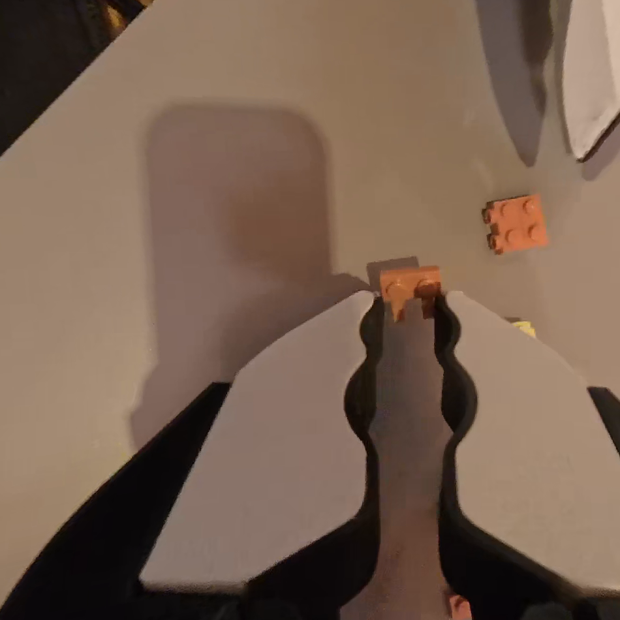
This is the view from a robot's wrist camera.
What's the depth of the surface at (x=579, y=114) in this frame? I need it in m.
0.124

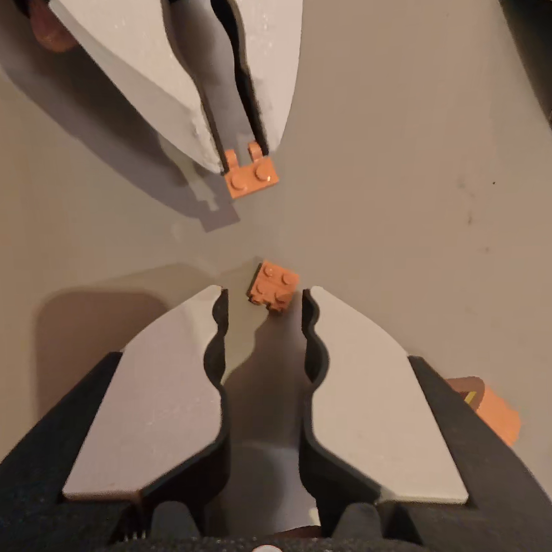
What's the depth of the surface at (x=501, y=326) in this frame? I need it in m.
0.171

